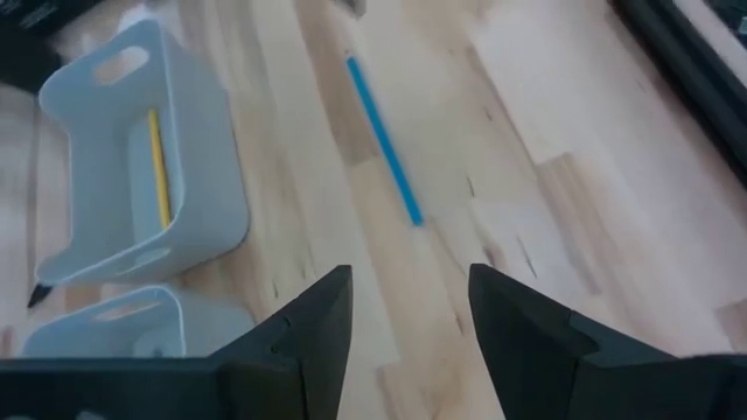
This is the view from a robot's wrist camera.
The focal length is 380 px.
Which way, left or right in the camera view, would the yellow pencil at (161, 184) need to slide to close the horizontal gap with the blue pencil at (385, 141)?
Right.

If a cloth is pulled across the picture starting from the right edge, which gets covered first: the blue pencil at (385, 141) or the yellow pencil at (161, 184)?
The blue pencil.

